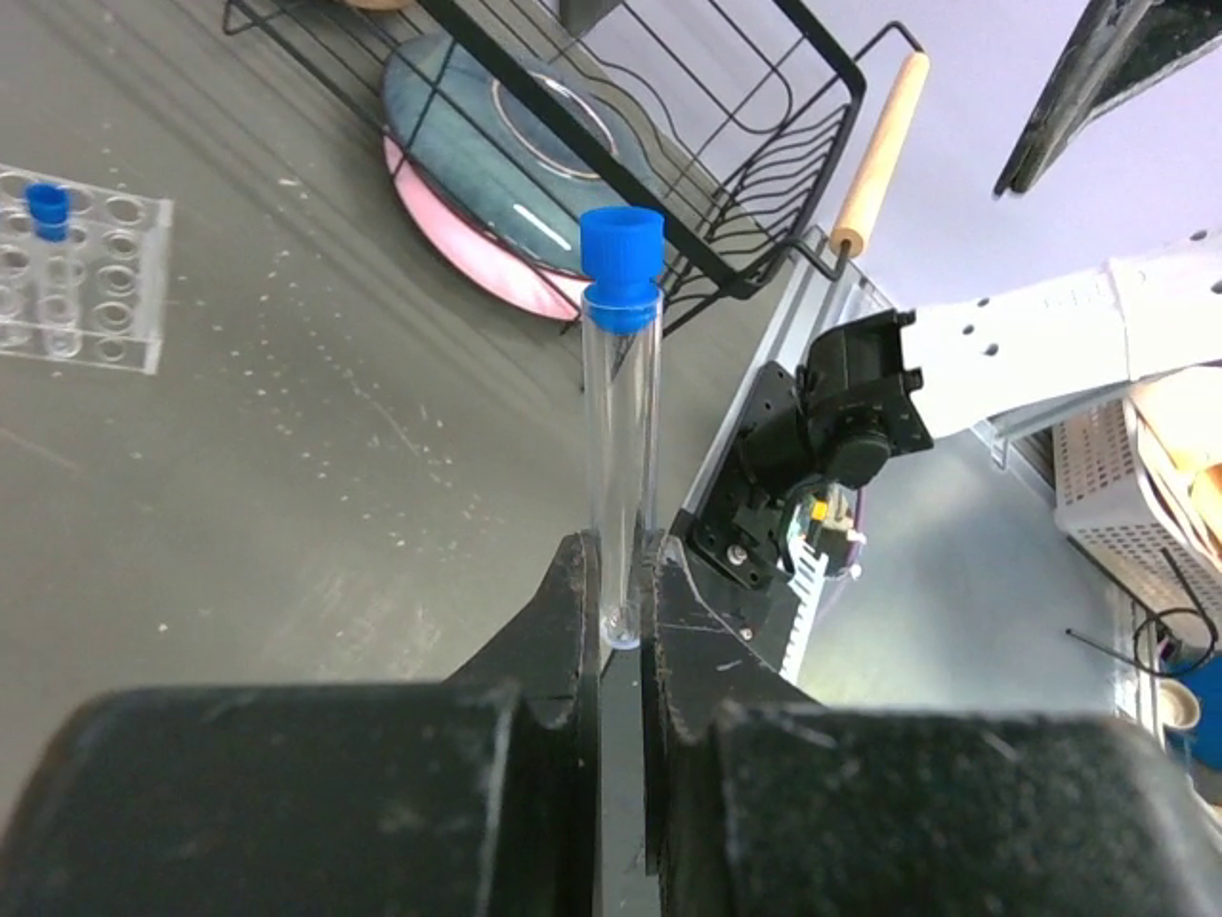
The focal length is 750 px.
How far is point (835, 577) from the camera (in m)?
0.565
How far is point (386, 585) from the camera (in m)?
0.373
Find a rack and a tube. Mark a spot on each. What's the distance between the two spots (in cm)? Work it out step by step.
Rack: at (739, 144), depth ≈ 63.5 cm
Tube: at (621, 237), depth ≈ 10.7 cm
Gap across the image ≈ 25.9 cm
Depth gap = 63.5 - 10.7 = 52.8 cm
Distance = √(gap across the image² + depth gap²) = √(25.9² + 52.8²) = 58.8 cm
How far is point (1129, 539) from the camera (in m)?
0.742
